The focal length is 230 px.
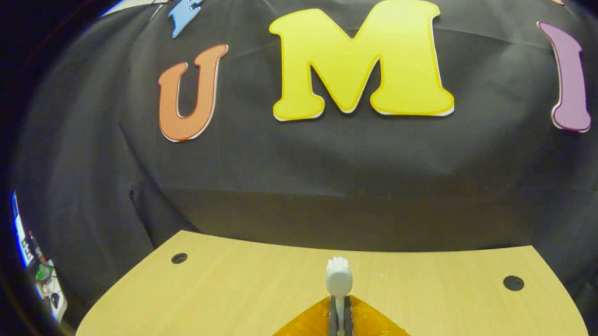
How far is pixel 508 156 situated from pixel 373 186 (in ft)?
0.934

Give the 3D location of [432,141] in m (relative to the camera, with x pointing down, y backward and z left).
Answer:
(-0.062, -0.345, -0.232)

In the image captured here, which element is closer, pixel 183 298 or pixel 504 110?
pixel 504 110

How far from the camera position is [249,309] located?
1.107 feet

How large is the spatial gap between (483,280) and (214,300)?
0.564 meters

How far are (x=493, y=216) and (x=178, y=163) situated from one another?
82.9 centimetres

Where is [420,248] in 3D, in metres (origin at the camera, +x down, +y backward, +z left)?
(0.203, -0.422, -0.272)

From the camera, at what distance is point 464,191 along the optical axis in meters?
0.343

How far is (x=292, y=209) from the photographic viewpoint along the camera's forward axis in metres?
0.501

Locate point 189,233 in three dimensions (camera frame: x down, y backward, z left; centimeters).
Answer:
(23.4, -68.2, 39.2)

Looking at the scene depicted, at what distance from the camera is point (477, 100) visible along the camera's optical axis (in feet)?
0.948

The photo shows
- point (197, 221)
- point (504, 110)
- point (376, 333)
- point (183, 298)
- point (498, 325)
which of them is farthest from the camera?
point (197, 221)

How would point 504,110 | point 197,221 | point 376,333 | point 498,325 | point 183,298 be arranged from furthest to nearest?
point 197,221, point 183,298, point 504,110, point 498,325, point 376,333

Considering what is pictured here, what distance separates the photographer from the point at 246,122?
0.492 meters

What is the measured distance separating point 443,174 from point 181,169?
66.3 centimetres

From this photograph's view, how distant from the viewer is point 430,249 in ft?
1.353

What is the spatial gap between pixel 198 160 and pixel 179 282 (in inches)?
14.05

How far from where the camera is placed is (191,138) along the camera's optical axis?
0.566 m

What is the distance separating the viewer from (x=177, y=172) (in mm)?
614

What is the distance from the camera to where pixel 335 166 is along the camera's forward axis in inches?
17.08

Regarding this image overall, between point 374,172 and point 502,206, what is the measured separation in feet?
0.968

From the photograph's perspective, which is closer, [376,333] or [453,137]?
[376,333]
